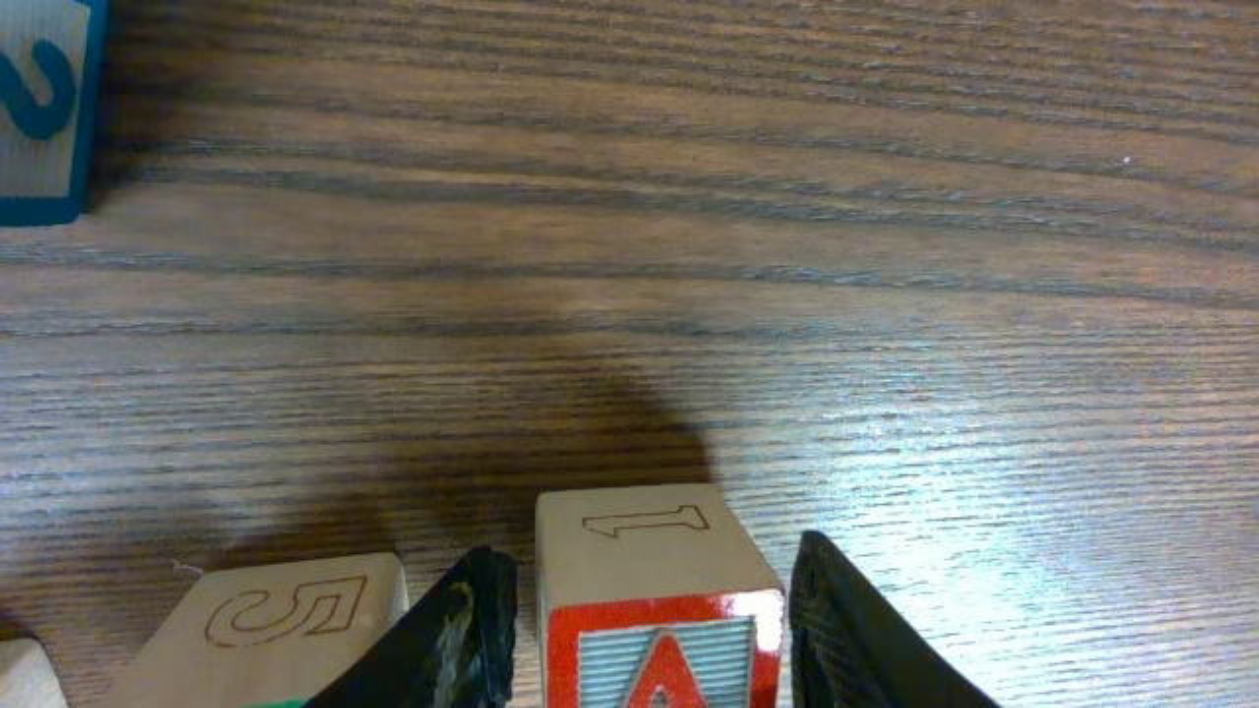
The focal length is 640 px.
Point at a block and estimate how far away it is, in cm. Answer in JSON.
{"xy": [658, 581], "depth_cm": 7.9}
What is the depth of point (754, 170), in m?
0.099
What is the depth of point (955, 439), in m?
0.117
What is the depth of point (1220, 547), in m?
0.134
